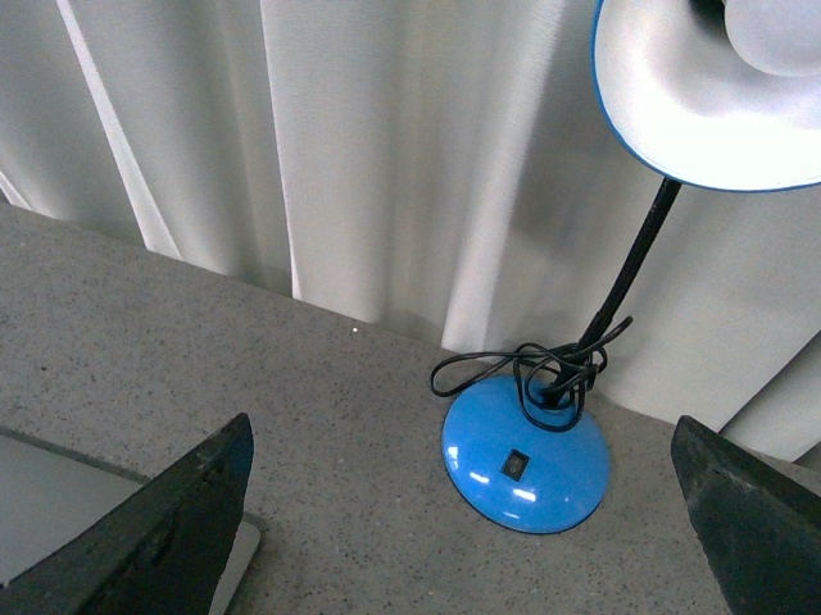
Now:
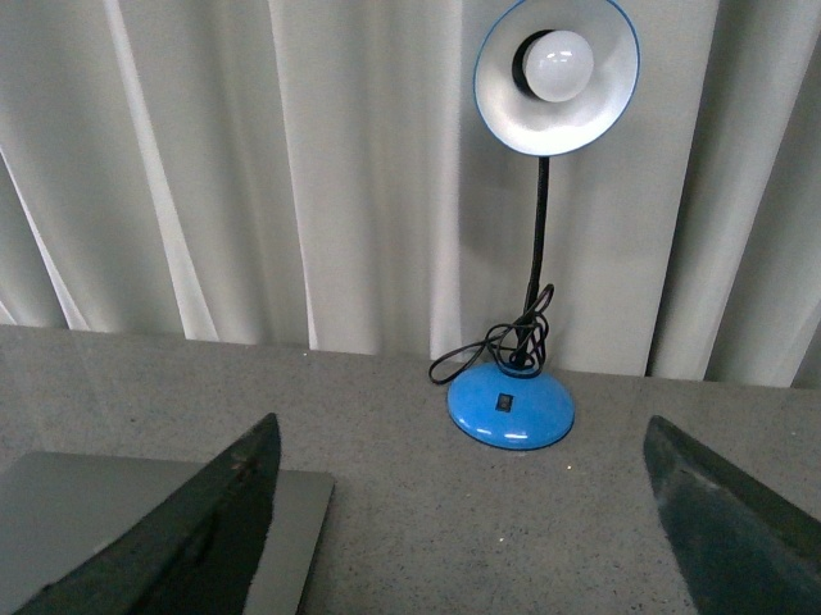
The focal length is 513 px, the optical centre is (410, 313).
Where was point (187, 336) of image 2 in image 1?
[147, 245]
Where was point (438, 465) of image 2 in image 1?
[404, 532]
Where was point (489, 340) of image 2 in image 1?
[519, 355]
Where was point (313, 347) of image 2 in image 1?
[296, 297]
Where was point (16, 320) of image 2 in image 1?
out of view
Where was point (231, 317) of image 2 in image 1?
[196, 237]
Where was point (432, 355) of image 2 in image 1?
[444, 344]
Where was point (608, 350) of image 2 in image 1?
[680, 398]
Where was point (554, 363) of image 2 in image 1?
[600, 390]
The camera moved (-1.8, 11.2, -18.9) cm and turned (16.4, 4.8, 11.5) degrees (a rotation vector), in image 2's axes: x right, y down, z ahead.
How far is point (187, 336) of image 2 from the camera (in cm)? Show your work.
Match in image 1: (147, 245)
Lens distortion: small
Without the rotation = (147, 245) rotated by (-16.4, -4.8, -11.5) degrees = (91, 455)
Parallax in y = 455 - 336 = 119 px
Pixels from centre = 455 - 313 = 142 px
Depth = (focal length * move down - pixels from centre * move ahead) / parallax = (513 * 11.2 - 142 * (-18.9)) / 119 = (5745.6 - (-2683.8)) / 119 = 8429.4 / 119 = 70.8 cm
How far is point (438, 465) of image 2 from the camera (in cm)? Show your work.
Match in image 1: (404, 532)
Lens distortion: small
Without the rotation = (404, 532) rotated by (-16.4, -4.8, -11.5) degrees = (425, 736)
Parallax in y = 736 - 465 = 271 px
Pixels from centre = 736 - 313 = 423 px
Depth = (focal length * move down - pixels from centre * move ahead) / parallax = (513 * 11.2 - 423 * (-18.9)) / 271 = (5745.6 - (-7994.7)) / 271 = 13740.3 / 271 = 50.7 cm
